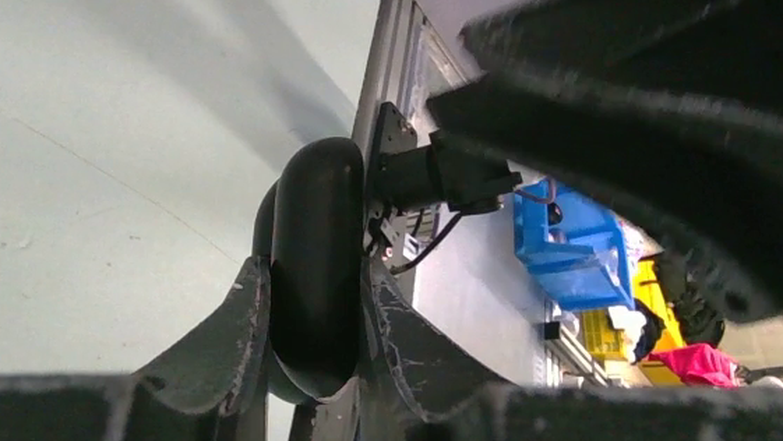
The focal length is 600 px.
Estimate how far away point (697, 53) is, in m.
0.146
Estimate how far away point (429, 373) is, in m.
0.078
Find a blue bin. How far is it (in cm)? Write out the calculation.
Location: (574, 261)
Endpoints: (515, 249), (624, 246)
Size in the image = sqrt((624 - 515)^2 + (249 - 246)^2) = 109 px
Physical size: about 15.4 cm
Distance = focal length * physical size / size in the image = 600 * 15.4 / 109 = 84.8 cm
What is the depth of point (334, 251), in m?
0.141
